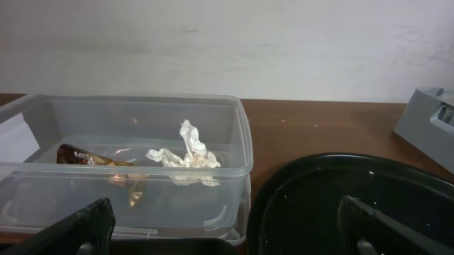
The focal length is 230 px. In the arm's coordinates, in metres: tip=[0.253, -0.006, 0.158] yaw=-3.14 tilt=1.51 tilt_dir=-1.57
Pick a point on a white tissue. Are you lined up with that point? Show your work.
White tissue: pixel (199, 158)
Where the gripper would land if it went straight down: below the picture
Error right in the picture ≈ -0.033 m
Error up in the picture ≈ 0.198 m
Picture right, in the arm's axes = (cos(yaw), sin(yaw)) = (cos(-3.14), sin(-3.14)) = (-1.000, -0.002)
Picture up, in the arm's axes = (-sin(yaw), cos(yaw)) = (0.002, -1.000)
Move = error right × picture right + error up × picture up = -0.033 × (-1.000, -0.002) + 0.198 × (0.002, -1.000) = (0.033, -0.198) m
Goal = tip + move = (0.253, -0.006) + (0.033, -0.198) = (0.286, -0.204) m
Distance to move = √(0.033² + (-0.198)²) = 0.201 m
Lined up (within 0.02 m)? 0.201 ≥ 0.02, so no
